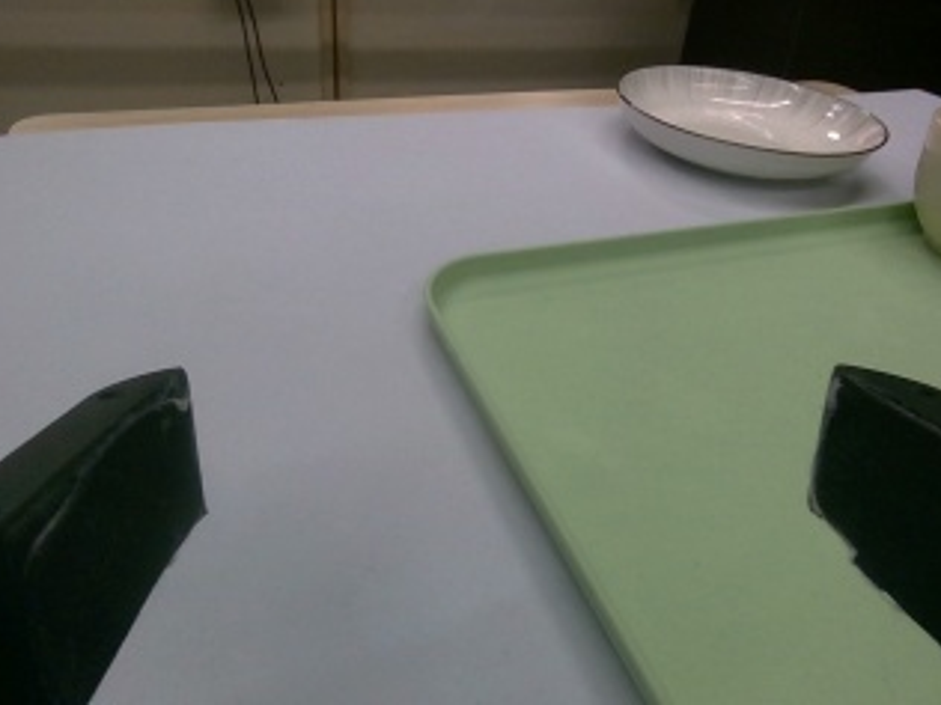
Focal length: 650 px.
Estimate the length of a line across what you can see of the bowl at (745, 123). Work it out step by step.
Physical size ≈ 16.6 cm
Edges: (623, 100), (874, 150)
Size in the image = √((874 − 623)² + (150 − 100)²) = 256 px
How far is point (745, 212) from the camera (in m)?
0.385
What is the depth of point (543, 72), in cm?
166.8
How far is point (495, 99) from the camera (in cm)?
58.1
